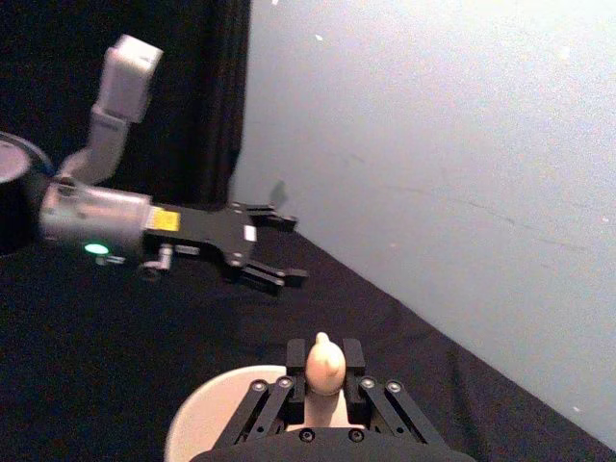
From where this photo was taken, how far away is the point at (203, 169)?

approximately 959mm

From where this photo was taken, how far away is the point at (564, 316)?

approximately 407mm

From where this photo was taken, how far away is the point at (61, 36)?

approximately 765mm

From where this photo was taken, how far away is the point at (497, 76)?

approximately 447mm

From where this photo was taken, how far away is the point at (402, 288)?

approximately 583mm

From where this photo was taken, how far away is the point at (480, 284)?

approximately 481mm

